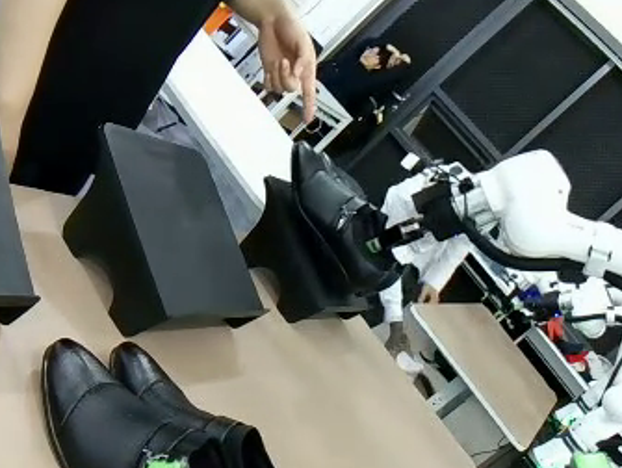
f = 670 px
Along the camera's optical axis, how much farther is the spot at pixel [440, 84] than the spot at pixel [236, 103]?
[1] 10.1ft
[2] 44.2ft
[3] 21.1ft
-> 1
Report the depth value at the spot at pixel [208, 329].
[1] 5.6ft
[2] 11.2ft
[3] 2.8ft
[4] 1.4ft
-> 3
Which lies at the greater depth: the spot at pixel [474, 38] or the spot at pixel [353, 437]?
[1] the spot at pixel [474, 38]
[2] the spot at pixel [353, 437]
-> 1
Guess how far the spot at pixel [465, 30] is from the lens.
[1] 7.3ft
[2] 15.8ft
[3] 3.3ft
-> 2
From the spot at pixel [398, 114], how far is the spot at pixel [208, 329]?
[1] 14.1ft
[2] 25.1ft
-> 1
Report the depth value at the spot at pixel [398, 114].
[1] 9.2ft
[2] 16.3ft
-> 2
